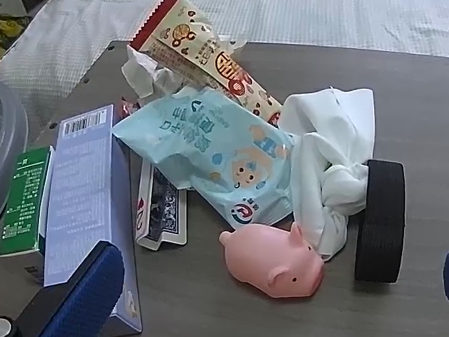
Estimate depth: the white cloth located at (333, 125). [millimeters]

Roughly 222 mm.

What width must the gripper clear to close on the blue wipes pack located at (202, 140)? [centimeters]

About 5.3 cm, judging by the image.

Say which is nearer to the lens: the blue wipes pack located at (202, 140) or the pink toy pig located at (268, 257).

I'd say the pink toy pig.

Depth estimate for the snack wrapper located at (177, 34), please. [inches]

Approximately 9.3 in.

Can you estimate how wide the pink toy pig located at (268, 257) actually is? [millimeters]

Looks like 46 mm.

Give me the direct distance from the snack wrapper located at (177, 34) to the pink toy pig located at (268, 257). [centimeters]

My estimate is 14.5 cm.

